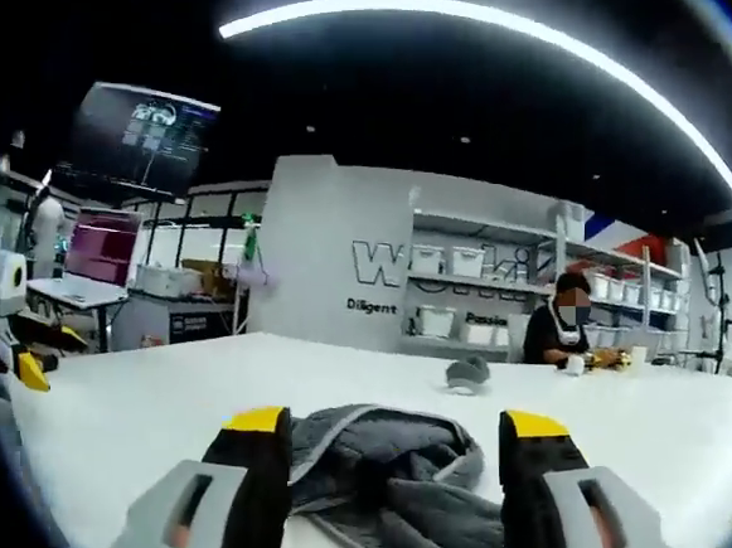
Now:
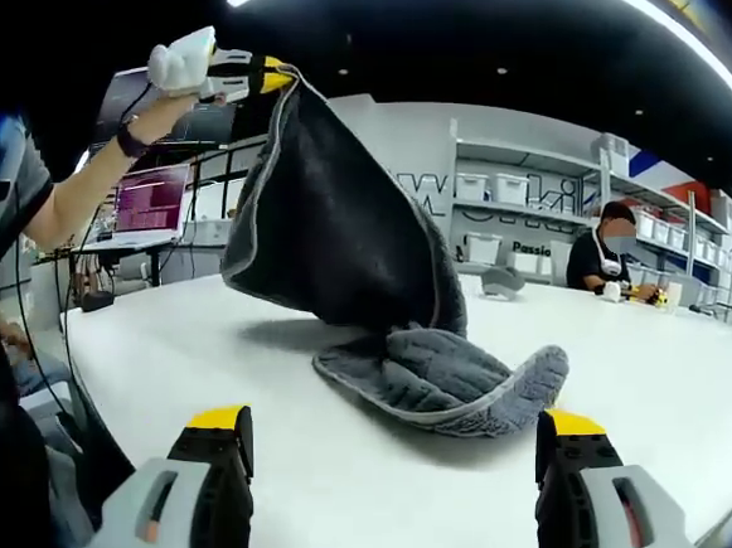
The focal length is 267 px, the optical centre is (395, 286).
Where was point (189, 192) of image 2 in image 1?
[147, 230]
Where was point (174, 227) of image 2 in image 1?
[123, 282]
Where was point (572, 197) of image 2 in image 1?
[526, 265]
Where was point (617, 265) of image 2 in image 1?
[576, 334]
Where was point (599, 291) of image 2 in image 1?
[561, 365]
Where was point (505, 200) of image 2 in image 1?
[460, 273]
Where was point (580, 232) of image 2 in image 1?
[535, 303]
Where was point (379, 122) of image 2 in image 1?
[339, 187]
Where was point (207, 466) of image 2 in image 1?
on the gripper
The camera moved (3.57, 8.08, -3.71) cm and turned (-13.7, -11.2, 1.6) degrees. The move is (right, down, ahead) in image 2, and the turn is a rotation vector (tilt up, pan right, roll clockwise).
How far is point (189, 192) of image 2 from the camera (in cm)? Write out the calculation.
In image 1: (147, 230)
Lens distortion: too large to triangulate
Depth ~ 380.3 cm
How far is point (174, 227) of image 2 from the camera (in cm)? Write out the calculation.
In image 1: (123, 282)
Lens distortion: too large to triangulate
Depth ~ 60.5 cm
